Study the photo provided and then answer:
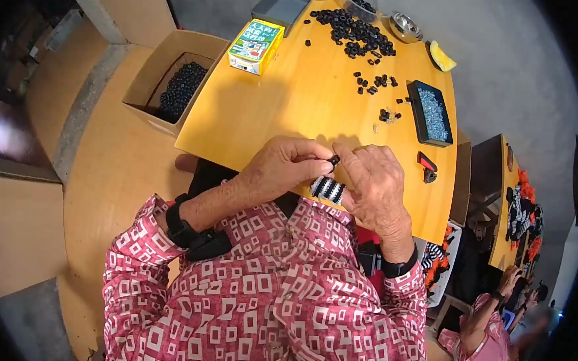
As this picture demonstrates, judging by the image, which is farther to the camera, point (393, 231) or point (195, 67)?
point (195, 67)

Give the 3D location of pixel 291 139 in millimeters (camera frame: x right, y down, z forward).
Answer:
(3, -48, 235)

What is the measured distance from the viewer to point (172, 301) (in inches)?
6.49

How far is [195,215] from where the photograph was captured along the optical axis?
217mm

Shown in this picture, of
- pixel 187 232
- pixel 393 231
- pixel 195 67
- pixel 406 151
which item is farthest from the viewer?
pixel 195 67

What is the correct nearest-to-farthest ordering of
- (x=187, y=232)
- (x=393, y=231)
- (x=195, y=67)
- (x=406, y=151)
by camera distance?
(x=187, y=232) < (x=393, y=231) < (x=406, y=151) < (x=195, y=67)

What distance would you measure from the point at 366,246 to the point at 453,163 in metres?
0.344

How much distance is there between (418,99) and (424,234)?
0.961 feet

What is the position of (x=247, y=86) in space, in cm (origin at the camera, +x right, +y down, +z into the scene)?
(-6.9, -16.0, 31.2)

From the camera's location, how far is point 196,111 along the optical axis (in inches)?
11.35

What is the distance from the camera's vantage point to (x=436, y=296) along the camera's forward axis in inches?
25.26

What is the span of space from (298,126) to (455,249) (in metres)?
0.921

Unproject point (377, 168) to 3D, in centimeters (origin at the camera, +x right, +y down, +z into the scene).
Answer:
(10.5, -1.4, 22.4)

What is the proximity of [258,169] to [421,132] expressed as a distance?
0.358 m

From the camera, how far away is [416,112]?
0.364 meters

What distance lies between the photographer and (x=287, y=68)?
1.080 feet

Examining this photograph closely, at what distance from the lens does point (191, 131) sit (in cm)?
28.3

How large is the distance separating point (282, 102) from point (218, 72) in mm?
128

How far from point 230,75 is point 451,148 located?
54.5 cm

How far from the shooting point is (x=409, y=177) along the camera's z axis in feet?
1.187

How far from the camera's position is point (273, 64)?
1.061ft

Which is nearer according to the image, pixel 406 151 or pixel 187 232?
pixel 187 232
